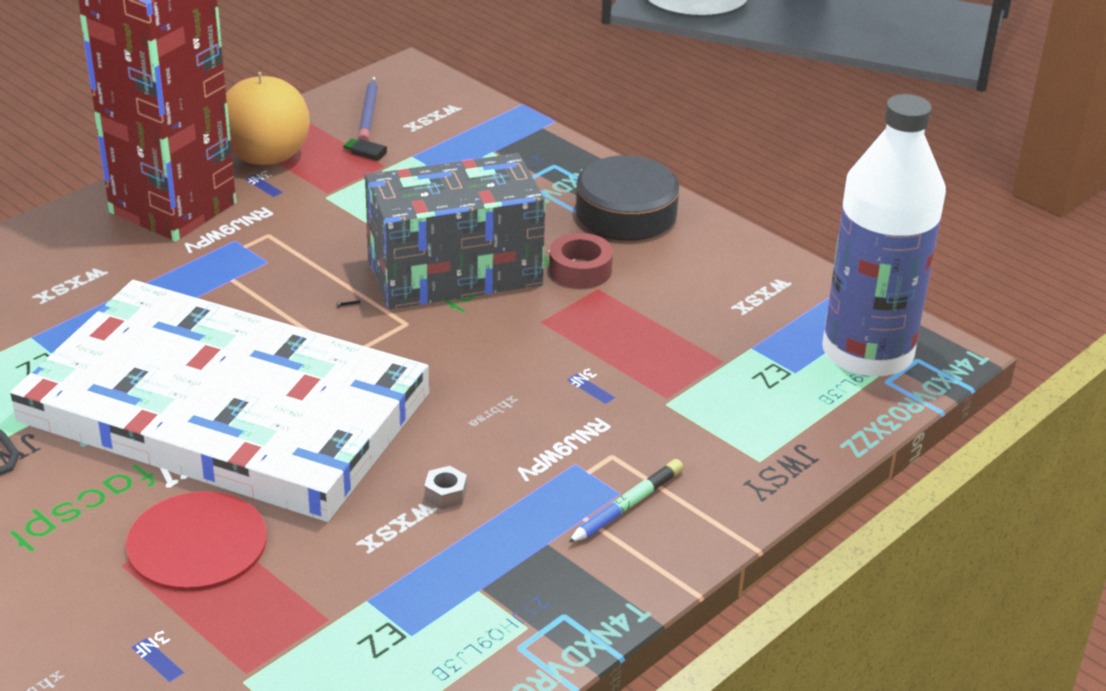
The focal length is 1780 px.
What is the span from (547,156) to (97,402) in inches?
19.57

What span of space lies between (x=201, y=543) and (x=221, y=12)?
2313mm

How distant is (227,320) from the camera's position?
130.9 centimetres

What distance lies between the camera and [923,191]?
1233 millimetres

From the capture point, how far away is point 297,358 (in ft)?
4.179

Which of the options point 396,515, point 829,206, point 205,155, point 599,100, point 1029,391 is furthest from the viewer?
point 599,100

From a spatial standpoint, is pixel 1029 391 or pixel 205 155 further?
pixel 1029 391

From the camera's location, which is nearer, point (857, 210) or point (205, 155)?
point (857, 210)

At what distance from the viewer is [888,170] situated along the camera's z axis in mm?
1230

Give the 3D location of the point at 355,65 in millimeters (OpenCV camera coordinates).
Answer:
(-351, -498, 3158)

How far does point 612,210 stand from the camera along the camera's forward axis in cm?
143.7

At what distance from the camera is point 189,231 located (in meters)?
1.446

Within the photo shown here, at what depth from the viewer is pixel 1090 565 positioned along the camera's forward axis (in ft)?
4.390

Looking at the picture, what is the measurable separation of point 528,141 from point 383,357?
370 millimetres

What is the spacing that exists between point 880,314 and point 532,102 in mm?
1846

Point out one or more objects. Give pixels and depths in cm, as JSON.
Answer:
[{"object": "bottle", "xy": [886, 246], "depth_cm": 125.1}, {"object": "box", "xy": [225, 397], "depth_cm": 123.6}]

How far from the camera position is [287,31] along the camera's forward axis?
325.3cm

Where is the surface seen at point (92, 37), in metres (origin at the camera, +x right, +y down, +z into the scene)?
(-0.354, -0.237, 1.366)
